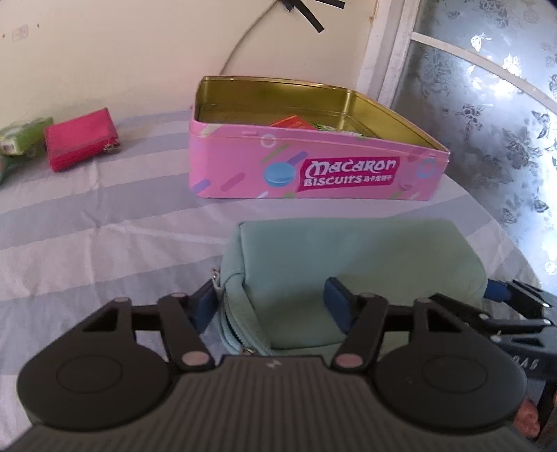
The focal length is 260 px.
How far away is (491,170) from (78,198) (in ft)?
2.21

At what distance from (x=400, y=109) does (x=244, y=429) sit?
69.9 centimetres

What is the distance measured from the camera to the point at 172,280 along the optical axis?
16.7 centimetres

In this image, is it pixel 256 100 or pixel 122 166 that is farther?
pixel 256 100

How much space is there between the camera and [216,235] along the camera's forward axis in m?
0.20

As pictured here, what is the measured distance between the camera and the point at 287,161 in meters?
0.23

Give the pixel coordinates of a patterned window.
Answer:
(487, 104)

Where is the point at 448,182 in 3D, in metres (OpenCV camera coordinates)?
(0.296, -0.072, 0.362)

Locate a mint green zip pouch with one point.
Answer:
(348, 257)

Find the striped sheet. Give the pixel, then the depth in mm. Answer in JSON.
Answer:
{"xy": [104, 226], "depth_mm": 191}

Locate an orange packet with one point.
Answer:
(291,122)

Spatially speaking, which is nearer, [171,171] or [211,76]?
[171,171]

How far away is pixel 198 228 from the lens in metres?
0.21

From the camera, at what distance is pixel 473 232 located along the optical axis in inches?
10.48

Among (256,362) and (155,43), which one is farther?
(155,43)

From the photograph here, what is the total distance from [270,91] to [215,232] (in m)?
0.36

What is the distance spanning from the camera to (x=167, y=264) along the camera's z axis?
0.576 feet

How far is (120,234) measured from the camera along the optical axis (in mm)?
188

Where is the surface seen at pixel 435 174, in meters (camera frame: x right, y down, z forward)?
(0.202, -0.063, 0.274)

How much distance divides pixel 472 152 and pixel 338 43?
386 millimetres

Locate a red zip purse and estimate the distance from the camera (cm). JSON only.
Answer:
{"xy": [82, 144], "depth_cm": 25.1}

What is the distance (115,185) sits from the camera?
23.5cm
